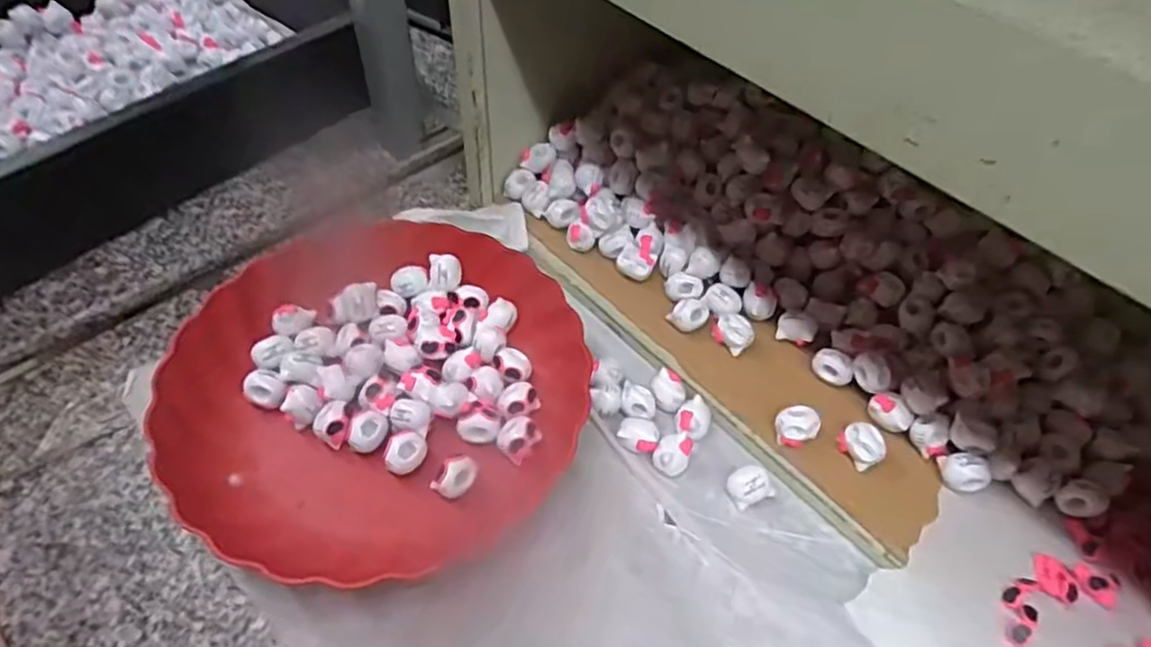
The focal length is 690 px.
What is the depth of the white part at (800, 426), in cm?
41.8
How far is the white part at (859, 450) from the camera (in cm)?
41.0
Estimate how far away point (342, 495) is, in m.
0.402
